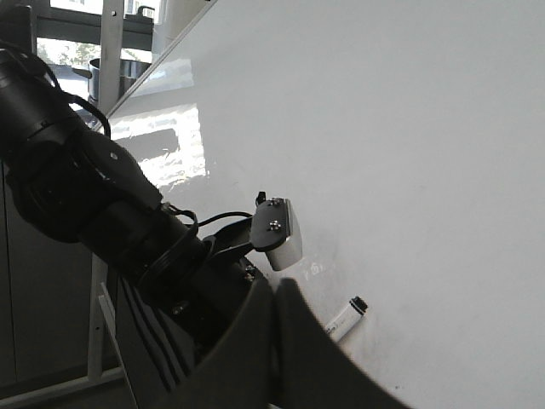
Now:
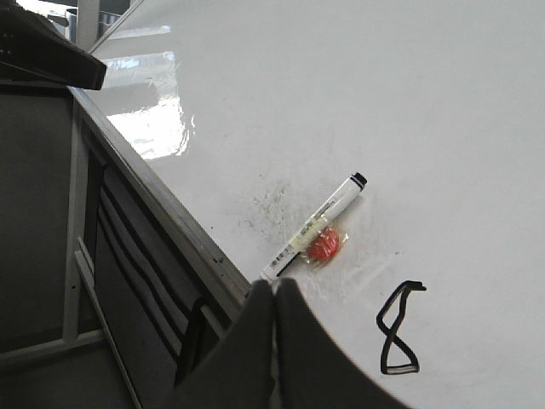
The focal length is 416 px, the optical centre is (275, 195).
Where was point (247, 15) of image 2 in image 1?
[258, 93]
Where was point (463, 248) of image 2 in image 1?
[462, 393]
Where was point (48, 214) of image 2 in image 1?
[73, 260]
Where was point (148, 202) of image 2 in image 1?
hidden
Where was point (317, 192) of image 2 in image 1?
[321, 304]
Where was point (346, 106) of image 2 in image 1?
[350, 210]
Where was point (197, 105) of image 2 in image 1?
[210, 186]
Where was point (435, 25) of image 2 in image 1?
[438, 132]
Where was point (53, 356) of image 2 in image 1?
[78, 392]
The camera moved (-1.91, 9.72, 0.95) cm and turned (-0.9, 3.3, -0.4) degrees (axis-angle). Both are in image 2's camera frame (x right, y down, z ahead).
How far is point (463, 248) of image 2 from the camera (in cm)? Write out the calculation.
Match in image 1: (462, 393)
Lens distortion: small
Without the rotation = (462, 393) rotated by (0.9, -3.3, 0.4) degrees = (431, 382)
Parallax in y = 382 - 248 = 134 px
Pixels from centre = 382 - 195 = 187 px
Depth = (focal length * move down - pixels from centre * move ahead) / parallax = (416 * 9.72 - 187 * 0.95) / 134 = (4043.52 - 177.65) / 134 = 3865.87 / 134 = 28.8 cm
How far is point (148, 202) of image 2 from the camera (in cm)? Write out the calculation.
Match in image 1: hidden, so can't triangulate
Estimated depth: about 52.1 cm
